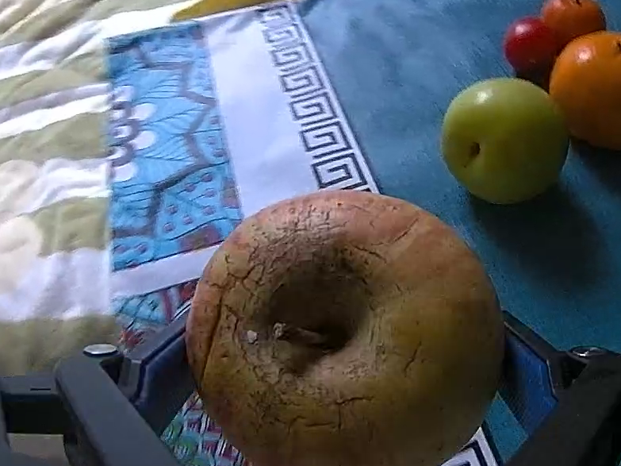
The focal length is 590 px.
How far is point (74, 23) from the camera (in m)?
0.79
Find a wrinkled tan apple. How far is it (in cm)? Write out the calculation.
Position in the image: (348, 336)
Edges: (186, 339), (503, 339)
Size in pixels = 503 − 186 = 317 px
Real size ≈ 6.6 cm
Depth = focal length × real size / size in pixels = 590 × 6.6 / 317 = 12.3 cm
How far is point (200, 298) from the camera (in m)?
0.12
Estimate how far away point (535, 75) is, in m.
0.32
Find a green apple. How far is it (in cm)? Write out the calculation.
Position in the image: (503, 143)
Edges: (476, 84), (532, 197)
Size in pixels = √((532 − 476)² + (197 − 84)²) = 126 px
Real size ≈ 5.3 cm
Depth = focal length × real size / size in pixels = 590 × 5.3 / 126 = 24.8 cm
